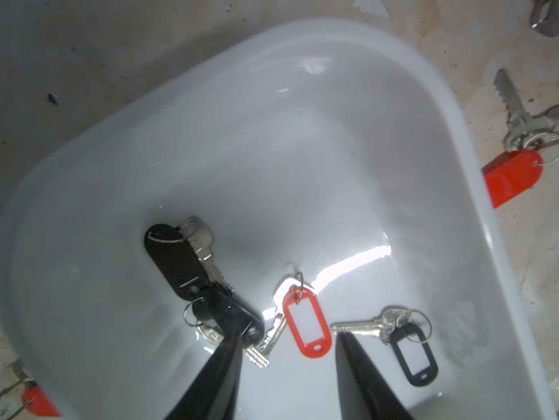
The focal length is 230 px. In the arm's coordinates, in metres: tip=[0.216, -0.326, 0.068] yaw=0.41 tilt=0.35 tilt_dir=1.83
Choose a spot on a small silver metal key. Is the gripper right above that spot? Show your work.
Small silver metal key: pixel (556, 15)
Going straight down, the gripper lands at: (291, 285)
Gap right in the image ≈ 0.151 m
Gap up in the image ≈ 0.146 m
Image right, in the arm's axes = (cos(yaw), sin(yaw)) = (cos(0.41), sin(0.41)) = (0.917, 0.399)
Image up, in the arm's axes = (-sin(yaw), cos(yaw)) = (-0.399, 0.917)
Move = gap right × image right + gap up × image up = 0.151 × (0.917, 0.399) + 0.146 × (-0.399, 0.917) = (0.080, 0.194) m
Goal = tip + move = (0.216, -0.326) + (0.080, 0.194) = (0.296, -0.132) m
Length of the move = √(0.080² + 0.194²) = 0.210 m
Lined up (within 0.02 m)? 0.210 ≥ 0.02, so no
